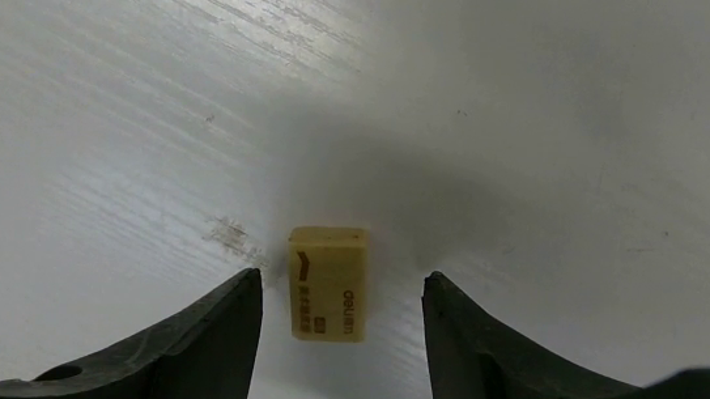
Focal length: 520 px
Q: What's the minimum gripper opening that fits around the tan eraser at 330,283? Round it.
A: around 2 centimetres
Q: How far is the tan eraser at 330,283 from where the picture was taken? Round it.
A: around 15 centimetres
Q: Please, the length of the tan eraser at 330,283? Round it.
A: around 3 centimetres
